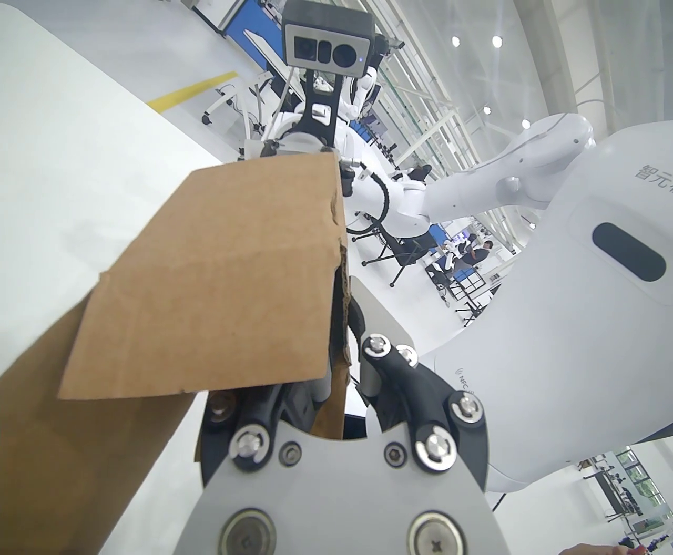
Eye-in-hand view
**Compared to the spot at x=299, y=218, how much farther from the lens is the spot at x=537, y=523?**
217.9 cm farther.

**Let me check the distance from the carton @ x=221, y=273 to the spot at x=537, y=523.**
It comes to 391.7 cm.

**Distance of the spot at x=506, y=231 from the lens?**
Depth: 516.6 cm.

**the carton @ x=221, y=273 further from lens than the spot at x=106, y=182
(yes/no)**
no

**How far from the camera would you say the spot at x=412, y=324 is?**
Estimated at 317.3 cm.

